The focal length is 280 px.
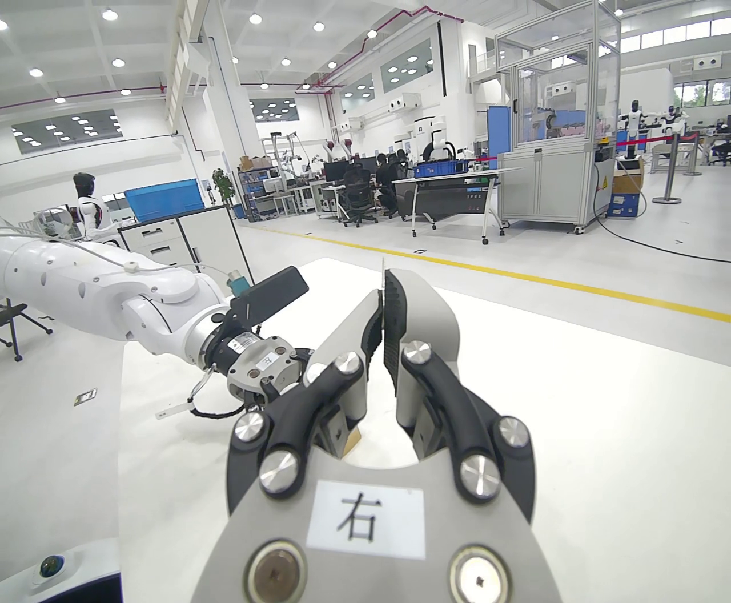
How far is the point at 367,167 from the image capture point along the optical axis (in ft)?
18.886

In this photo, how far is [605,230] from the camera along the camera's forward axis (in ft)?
8.870

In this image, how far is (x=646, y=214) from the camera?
2951 millimetres

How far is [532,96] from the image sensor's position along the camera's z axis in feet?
9.247

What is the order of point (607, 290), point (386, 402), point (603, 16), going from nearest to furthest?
point (386, 402), point (607, 290), point (603, 16)

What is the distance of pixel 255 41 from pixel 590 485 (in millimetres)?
7628

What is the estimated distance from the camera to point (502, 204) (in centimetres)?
332.1

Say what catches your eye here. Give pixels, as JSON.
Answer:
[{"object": "key", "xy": [382, 269]}]

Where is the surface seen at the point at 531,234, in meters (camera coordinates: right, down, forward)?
(1.855, -0.541, 3.032)

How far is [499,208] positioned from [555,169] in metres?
0.731

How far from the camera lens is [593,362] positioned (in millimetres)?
328

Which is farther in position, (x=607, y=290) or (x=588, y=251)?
(x=588, y=251)

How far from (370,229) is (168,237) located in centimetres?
332.2

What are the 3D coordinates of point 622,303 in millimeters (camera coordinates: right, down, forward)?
(1562, 136, 1580)

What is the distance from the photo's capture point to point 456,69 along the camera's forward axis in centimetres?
606.7

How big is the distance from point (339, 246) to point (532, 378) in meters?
3.856

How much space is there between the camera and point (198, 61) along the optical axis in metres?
4.433

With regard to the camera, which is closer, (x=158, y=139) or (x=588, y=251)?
(x=588, y=251)
